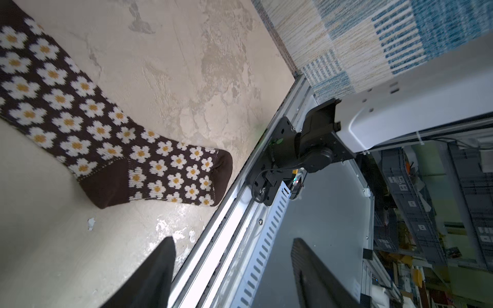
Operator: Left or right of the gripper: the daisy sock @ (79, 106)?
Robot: left
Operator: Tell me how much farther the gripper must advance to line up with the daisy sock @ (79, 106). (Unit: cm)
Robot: about 11.5 cm
